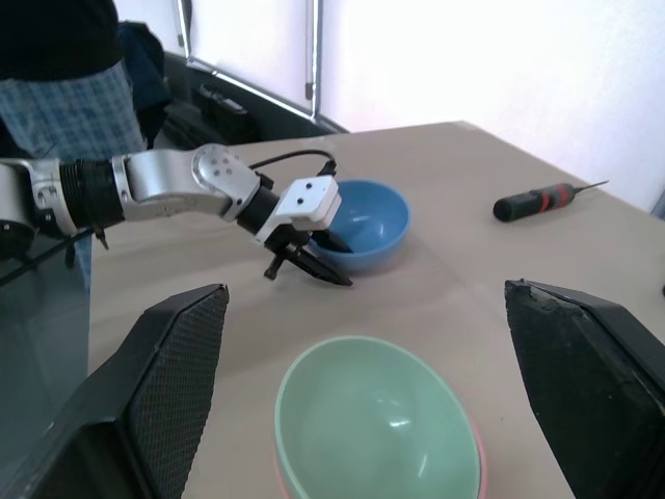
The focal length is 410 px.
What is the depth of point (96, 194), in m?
0.336
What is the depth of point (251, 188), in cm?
39.2
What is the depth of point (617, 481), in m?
0.063
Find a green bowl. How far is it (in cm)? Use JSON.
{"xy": [370, 426], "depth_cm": 28.4}
